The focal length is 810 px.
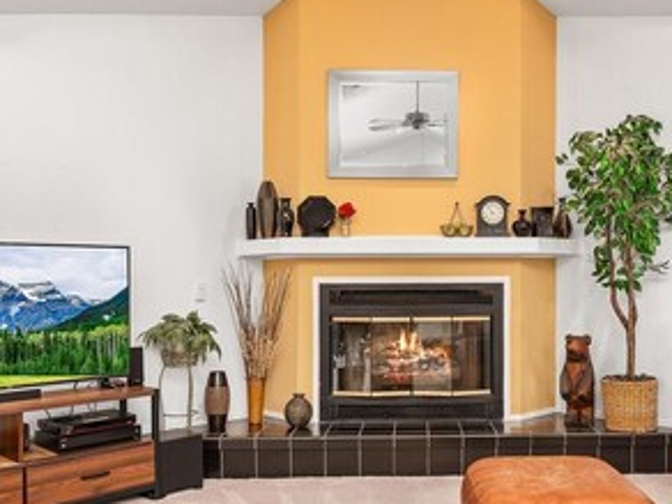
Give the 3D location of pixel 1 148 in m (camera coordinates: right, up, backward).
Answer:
(-1.73, 0.54, -4.54)

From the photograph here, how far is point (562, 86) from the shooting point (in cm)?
498

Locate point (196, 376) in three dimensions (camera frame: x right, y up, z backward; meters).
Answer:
(-0.79, -0.73, -4.83)

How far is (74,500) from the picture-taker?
152 inches

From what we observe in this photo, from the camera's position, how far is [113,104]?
4774 mm

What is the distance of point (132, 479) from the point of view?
4065mm

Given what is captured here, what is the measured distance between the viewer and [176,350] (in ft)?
14.7

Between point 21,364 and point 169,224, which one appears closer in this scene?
point 21,364

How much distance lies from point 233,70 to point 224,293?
1.33 metres

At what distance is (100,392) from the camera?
160 inches

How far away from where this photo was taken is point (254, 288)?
16.1 ft

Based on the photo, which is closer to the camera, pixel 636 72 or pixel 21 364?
pixel 21 364

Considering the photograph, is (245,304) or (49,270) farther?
(245,304)

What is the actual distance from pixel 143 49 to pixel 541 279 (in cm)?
268

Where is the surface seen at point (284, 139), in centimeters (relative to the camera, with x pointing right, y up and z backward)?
(-29, 66, -486)

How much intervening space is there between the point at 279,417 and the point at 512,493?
2487 millimetres

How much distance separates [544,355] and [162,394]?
2249mm

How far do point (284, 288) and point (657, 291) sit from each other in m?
2.25

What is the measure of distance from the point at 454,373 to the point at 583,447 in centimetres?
87

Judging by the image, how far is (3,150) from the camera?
4.54m

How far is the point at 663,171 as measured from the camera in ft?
15.1
